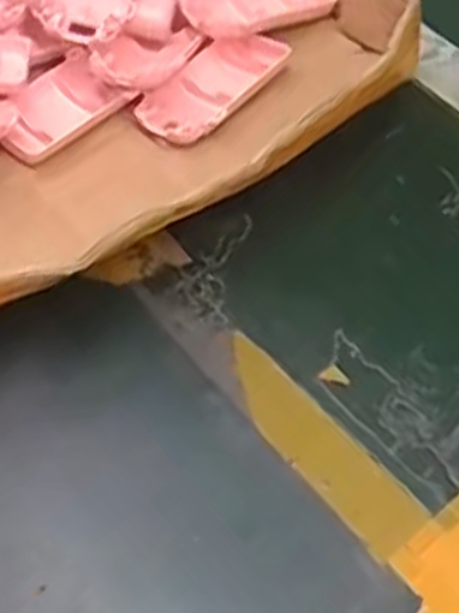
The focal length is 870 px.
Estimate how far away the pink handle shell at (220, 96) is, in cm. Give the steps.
Opposite edges: (151, 133), (272, 38)
Real span ≈ 8.6 cm
Span in pixels = √((272 - 151)² + (133 - 38)²) = 154 px
Distance from the camera = focal length × real span / span in pixels = 870 × 8.6 / 154 = 48.6 cm
